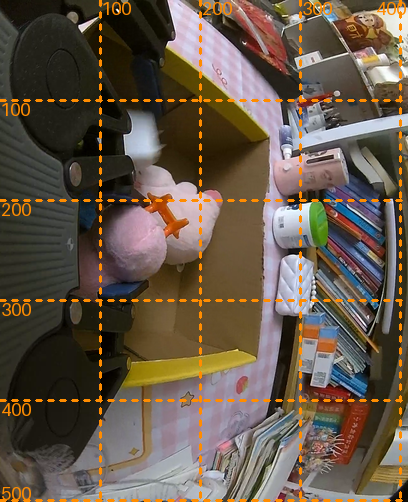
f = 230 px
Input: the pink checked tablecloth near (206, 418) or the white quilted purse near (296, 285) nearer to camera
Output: The pink checked tablecloth
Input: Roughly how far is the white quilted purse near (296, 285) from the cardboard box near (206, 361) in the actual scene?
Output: About 33.0 centimeters
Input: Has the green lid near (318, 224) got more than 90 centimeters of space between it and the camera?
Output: No
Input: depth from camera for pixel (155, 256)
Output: About 11.7 centimeters
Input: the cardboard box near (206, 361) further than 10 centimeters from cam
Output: Yes
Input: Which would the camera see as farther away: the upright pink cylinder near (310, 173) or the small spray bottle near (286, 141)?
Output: The small spray bottle
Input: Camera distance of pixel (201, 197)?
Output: About 21.9 centimeters
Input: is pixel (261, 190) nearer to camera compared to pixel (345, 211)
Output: Yes
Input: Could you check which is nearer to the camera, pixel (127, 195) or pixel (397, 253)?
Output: Pixel (127, 195)
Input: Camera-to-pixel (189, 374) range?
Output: About 13.7 centimeters
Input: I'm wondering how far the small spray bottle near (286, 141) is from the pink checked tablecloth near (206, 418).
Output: About 63.9 centimeters
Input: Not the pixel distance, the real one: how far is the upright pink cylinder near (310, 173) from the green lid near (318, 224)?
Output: About 11.8 centimeters
